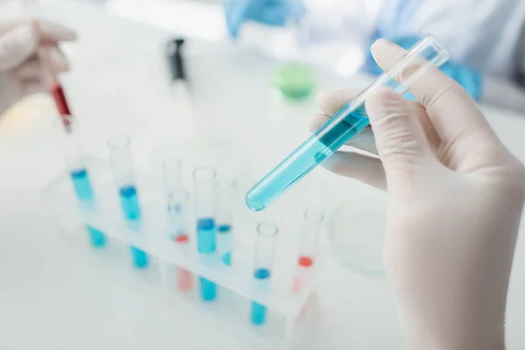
Determine whether the round glass dish at (359, 234) is wider than 14cm.
No.
need width of the green object
(in centimeters)
5.0cm.
